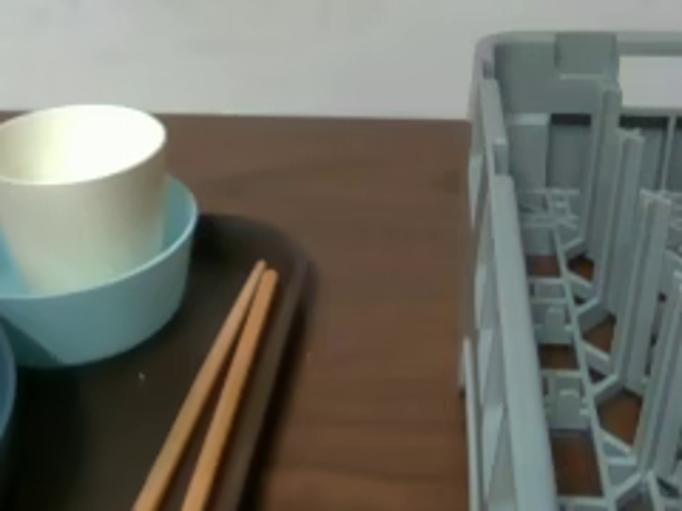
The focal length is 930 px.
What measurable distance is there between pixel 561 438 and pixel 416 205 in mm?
206

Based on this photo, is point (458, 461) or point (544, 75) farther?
point (544, 75)

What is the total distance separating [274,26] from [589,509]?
398mm

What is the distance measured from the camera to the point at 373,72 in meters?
0.60

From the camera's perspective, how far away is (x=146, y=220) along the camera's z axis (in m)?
0.38

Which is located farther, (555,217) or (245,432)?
(555,217)

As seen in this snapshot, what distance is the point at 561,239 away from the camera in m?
0.45

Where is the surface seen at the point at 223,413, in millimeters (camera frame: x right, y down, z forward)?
(-45, 60, 354)

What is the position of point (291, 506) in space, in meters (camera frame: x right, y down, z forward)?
(-0.017, 0.088, 0.324)

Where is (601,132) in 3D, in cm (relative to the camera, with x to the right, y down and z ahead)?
(13.3, -6.3, 46.9)

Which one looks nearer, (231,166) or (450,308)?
(450,308)

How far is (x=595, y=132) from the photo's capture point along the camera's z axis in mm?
469

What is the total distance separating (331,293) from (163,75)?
256mm

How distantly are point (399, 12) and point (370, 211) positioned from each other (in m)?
0.15

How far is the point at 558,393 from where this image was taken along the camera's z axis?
34.9 centimetres

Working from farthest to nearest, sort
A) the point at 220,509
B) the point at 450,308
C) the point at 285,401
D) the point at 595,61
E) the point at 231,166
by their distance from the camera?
1. the point at 231,166
2. the point at 595,61
3. the point at 450,308
4. the point at 285,401
5. the point at 220,509

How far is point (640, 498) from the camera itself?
12.04 inches

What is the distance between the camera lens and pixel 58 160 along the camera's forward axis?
1.307ft

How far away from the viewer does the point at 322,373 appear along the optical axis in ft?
1.27

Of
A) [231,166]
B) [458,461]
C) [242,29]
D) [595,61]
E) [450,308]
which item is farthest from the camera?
[242,29]

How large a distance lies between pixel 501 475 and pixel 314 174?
1.161ft

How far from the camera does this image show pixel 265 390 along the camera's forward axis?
370 millimetres

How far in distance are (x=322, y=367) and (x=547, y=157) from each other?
17.5 cm
